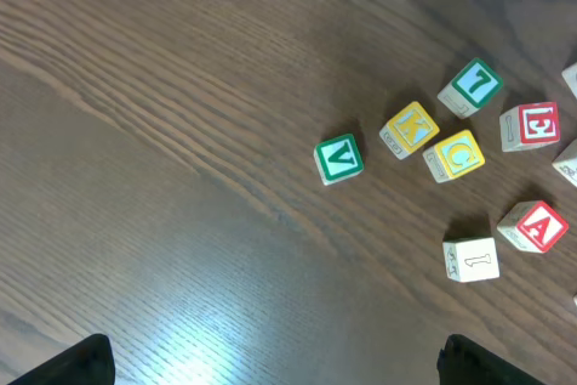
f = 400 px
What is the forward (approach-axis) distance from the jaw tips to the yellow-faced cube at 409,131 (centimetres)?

Approximately 22.8 centimetres.

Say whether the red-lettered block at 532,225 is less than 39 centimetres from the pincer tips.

Yes.

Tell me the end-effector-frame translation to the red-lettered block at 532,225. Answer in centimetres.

Right: 19.5 centimetres, down: 6.1 centimetres, forward: 19.1 centimetres.

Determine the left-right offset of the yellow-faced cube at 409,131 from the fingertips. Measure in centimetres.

Right: 10.4 centimetres.

